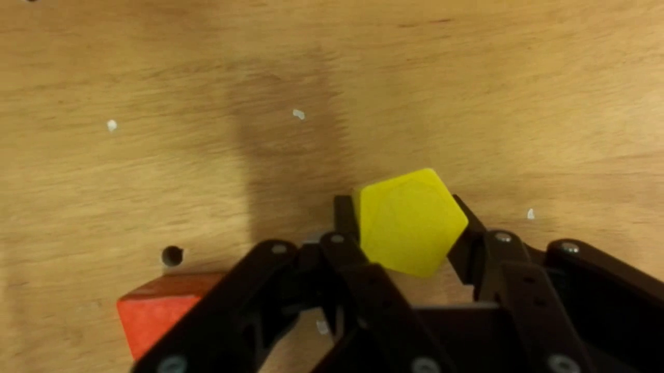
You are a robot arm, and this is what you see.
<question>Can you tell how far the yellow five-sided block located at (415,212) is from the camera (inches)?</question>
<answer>5.6</answer>
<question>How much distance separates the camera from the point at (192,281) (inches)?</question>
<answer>6.2</answer>
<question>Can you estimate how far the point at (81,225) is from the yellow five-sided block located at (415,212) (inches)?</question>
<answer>5.7</answer>
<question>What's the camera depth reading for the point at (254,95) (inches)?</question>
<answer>6.8</answer>
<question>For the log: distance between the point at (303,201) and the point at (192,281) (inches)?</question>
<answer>2.3</answer>
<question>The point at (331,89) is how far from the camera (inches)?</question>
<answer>6.9</answer>
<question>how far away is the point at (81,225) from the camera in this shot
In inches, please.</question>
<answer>6.7</answer>
